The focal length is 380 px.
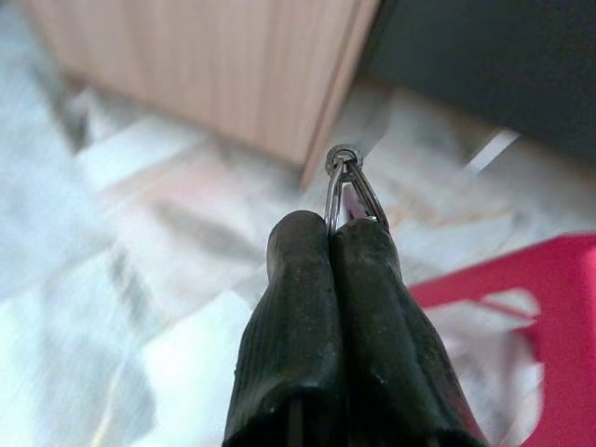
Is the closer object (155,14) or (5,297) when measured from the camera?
(155,14)

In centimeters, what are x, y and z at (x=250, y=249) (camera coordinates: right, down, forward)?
(-10.4, 5.5, 76.1)

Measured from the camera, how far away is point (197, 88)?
2.188 ft

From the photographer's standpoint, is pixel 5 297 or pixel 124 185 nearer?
pixel 5 297

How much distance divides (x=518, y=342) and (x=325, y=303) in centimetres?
86.3

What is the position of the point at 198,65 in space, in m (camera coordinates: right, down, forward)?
(-0.169, -0.255, 0.617)

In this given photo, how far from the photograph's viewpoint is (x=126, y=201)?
76.4 cm

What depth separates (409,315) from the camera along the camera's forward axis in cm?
6.1

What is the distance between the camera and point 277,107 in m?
0.637

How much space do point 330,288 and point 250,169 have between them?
80.0 cm

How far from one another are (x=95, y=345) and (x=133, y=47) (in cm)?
50.5

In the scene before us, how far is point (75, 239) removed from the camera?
0.707 meters

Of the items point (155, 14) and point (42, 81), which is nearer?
point (155, 14)

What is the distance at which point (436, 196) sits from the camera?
35.10 inches

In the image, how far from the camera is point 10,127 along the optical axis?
2.630ft

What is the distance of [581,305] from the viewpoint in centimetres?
33.3

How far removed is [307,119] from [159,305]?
0.420 metres

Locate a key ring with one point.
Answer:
[347, 177]
